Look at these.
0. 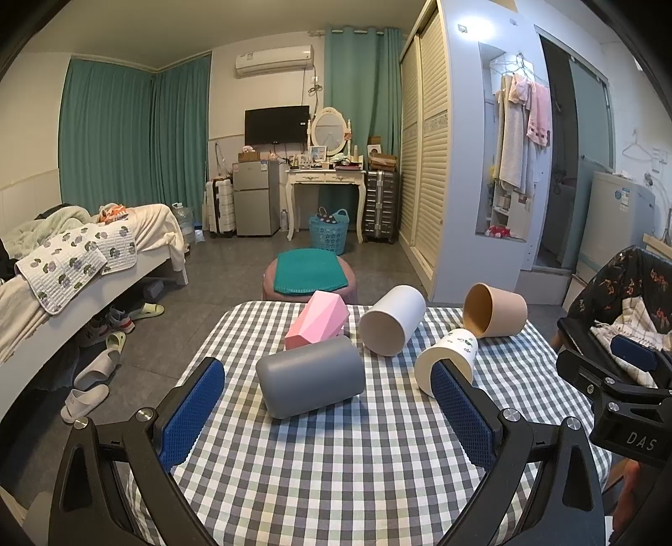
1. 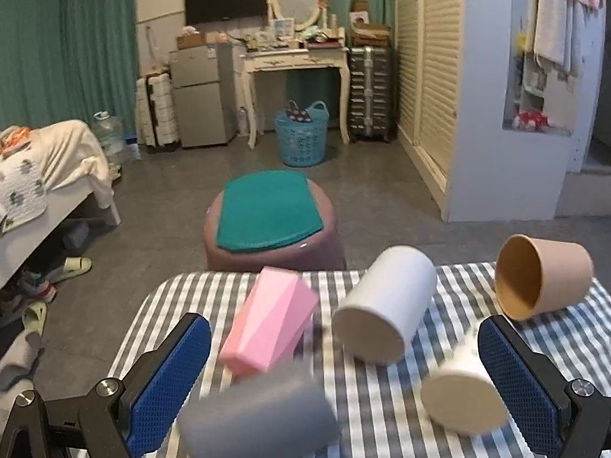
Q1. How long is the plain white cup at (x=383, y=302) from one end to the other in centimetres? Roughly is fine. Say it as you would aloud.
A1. Twelve centimetres.

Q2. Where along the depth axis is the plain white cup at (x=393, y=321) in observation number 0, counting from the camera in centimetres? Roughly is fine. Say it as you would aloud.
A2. Thirty-one centimetres.

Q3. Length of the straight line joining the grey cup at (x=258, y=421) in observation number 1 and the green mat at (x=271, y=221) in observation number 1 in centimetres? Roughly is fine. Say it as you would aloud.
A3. Forty-four centimetres.

